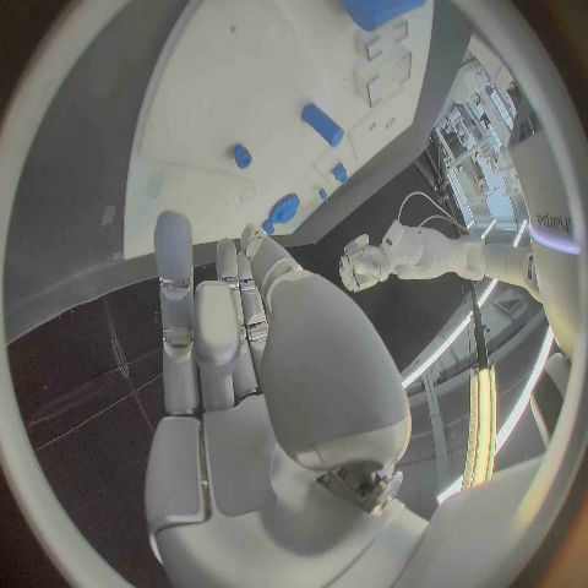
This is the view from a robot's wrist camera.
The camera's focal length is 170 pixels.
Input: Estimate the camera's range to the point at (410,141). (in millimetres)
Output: Around 319 mm.
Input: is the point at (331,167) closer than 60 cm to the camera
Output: Yes.
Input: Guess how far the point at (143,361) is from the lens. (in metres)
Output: Around 0.521 m.
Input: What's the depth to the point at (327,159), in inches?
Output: Around 9.0 in.
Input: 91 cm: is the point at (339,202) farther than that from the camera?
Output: No.
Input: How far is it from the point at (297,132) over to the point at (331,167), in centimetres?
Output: Around 12.6 cm.
